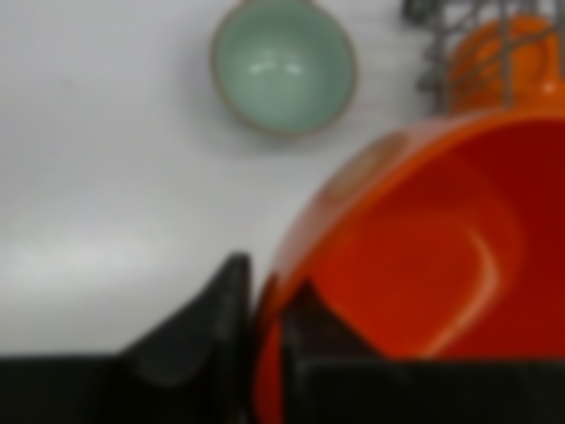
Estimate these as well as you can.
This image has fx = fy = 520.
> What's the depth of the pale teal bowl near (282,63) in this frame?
0.445 m
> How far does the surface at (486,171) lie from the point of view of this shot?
0.167 m
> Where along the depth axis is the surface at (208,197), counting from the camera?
0.443 m
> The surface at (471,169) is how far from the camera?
0.169 m
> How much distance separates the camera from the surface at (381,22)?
0.498 m
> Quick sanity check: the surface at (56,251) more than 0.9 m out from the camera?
no
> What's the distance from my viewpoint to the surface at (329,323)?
0.093 m
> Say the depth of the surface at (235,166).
0.451 m
